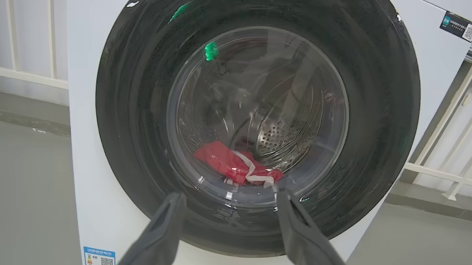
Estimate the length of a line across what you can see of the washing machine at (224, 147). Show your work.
Actual span: about 52.2 cm
Edges: (72, 147), (414, 147)
Span in the image = 414 - 72 = 342 px
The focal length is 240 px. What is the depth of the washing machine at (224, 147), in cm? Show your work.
Depth = focal length * actual span / span in the image = 240 * 52.2 / 342 = 36.6 cm
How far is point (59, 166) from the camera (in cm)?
86.8
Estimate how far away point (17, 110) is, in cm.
101.0
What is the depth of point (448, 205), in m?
1.141
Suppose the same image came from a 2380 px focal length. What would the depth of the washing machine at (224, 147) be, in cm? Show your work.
Depth = focal length * actual span / span in the image = 2380 * 52.2 / 342 = 363.3 cm
